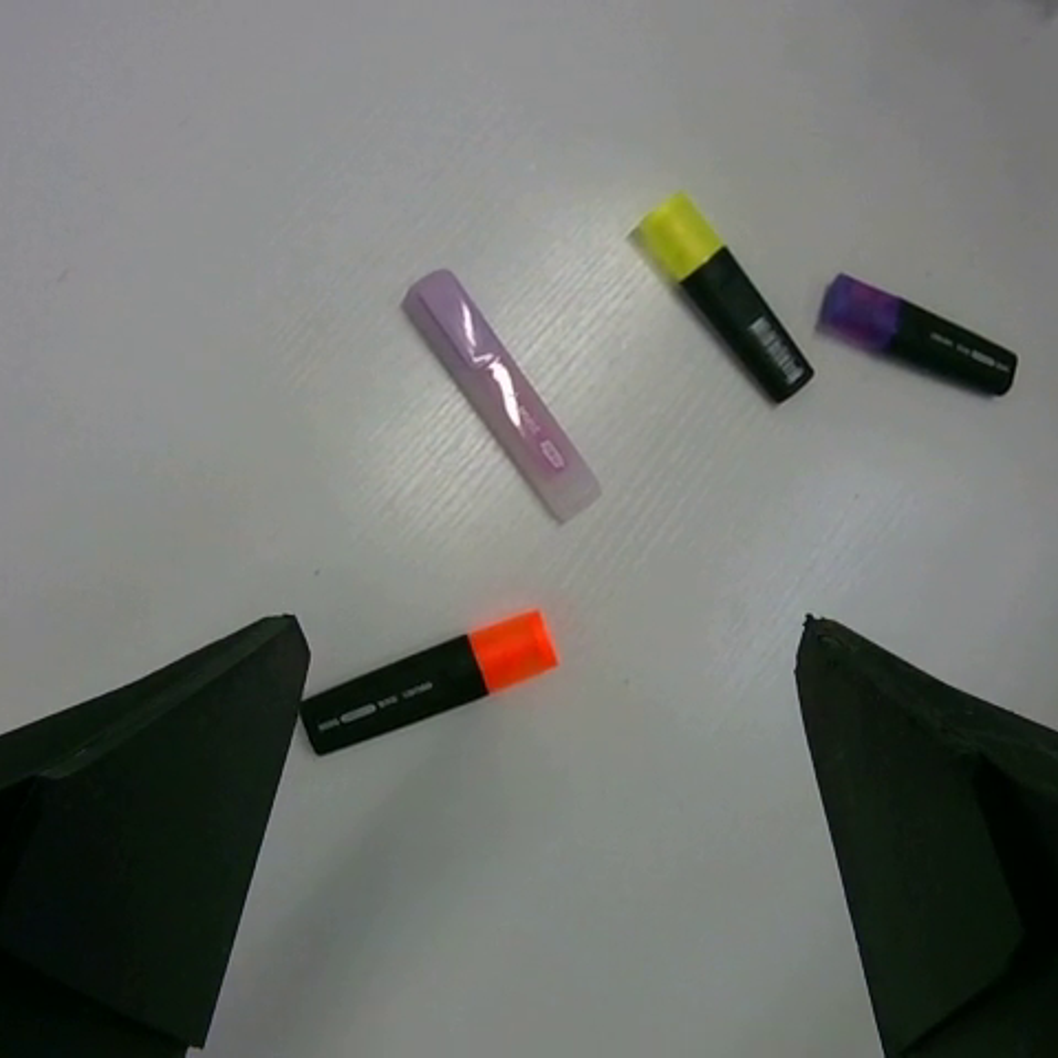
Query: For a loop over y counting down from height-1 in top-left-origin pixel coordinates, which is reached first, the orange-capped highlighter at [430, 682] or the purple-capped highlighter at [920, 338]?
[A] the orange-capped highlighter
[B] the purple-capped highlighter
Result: A
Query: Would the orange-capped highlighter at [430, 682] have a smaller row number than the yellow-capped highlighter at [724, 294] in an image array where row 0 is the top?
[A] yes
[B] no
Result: B
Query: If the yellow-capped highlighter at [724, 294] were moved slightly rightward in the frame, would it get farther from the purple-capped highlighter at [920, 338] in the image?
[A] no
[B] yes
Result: A
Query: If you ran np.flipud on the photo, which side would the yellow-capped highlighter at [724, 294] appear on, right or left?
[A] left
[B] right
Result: B
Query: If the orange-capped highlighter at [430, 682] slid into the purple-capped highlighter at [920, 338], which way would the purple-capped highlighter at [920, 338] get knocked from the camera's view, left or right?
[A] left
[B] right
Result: B
